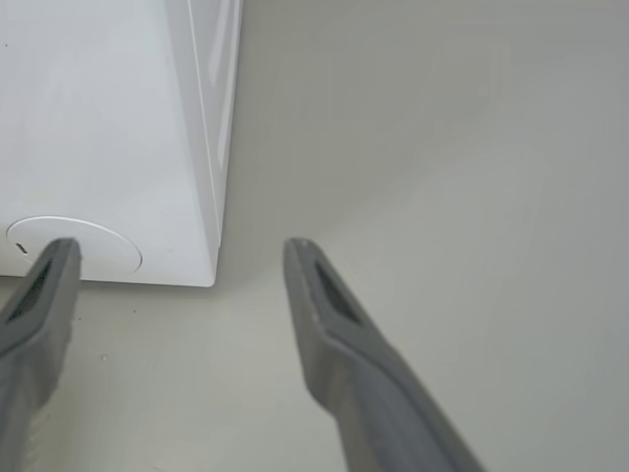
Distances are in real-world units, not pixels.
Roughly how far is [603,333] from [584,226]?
10.8cm

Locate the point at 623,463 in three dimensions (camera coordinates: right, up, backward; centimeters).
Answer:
(22.3, -16.8, -44.6)

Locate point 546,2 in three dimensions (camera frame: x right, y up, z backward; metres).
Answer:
(0.292, 0.302, -0.747)

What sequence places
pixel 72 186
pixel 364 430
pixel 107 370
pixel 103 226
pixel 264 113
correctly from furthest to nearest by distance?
1. pixel 264 113
2. pixel 107 370
3. pixel 103 226
4. pixel 72 186
5. pixel 364 430

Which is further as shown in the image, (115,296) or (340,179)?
(340,179)

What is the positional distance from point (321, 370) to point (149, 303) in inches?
16.58

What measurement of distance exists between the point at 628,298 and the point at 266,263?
0.31m

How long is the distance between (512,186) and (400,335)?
20.4cm

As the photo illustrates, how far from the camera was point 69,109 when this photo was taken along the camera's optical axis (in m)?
0.27

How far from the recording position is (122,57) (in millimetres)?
240

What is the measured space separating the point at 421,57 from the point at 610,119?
0.685 ft

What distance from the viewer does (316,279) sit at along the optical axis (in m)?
0.10

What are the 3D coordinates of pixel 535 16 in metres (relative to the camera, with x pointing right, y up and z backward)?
(0.272, 0.279, -0.731)

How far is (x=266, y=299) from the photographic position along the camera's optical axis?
49.3 centimetres

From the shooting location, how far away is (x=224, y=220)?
1.764ft

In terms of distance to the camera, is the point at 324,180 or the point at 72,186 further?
the point at 324,180

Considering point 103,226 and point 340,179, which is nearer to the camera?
point 103,226

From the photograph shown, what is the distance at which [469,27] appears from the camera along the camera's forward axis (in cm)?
71.7

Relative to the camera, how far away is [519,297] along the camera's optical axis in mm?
514

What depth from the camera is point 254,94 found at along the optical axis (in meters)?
0.64

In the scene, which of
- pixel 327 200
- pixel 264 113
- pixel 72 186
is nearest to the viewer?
pixel 72 186

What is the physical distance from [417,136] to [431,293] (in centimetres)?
19.1

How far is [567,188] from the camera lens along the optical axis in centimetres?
58.2
